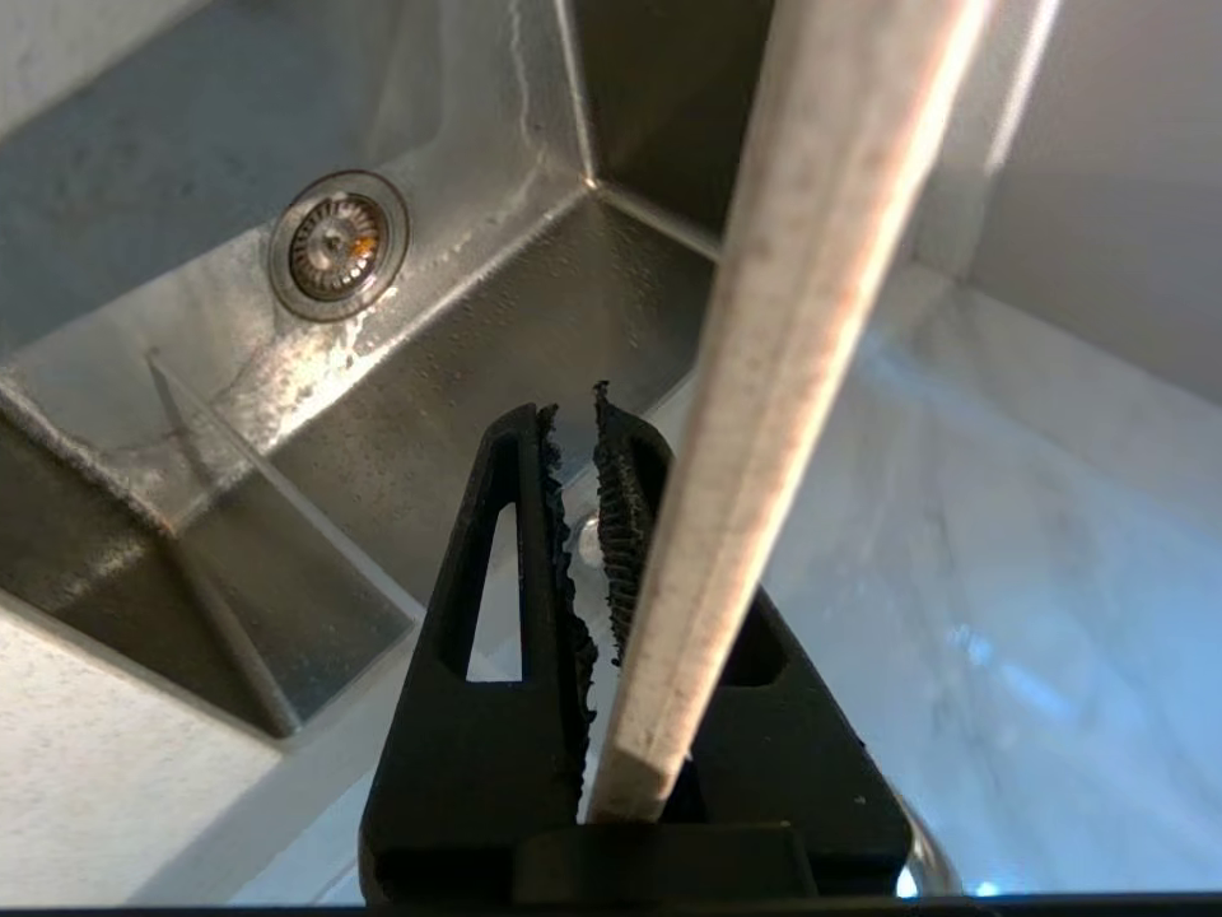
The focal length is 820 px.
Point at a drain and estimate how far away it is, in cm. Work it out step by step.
Position in the image: (339, 240)
Endpoints: (303, 316), (373, 175)
Size in pixels = √((373 − 303)² + (316 − 175)²) = 157 px
Physical size ≈ 11.5 cm
Depth = focal length × physical size / size in pixels = 820 × 11.5 / 157 = 60.1 cm
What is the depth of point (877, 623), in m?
0.594
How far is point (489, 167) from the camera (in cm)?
64.5
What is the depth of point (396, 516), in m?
0.611
